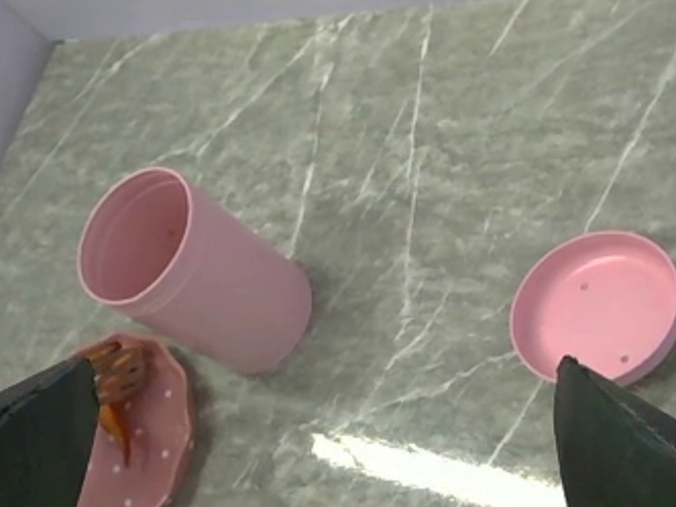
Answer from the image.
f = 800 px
Prompt: What is the distance that the fingertips are from the small pink dish located at (x=599, y=302) (cm)?
Response: 42.0

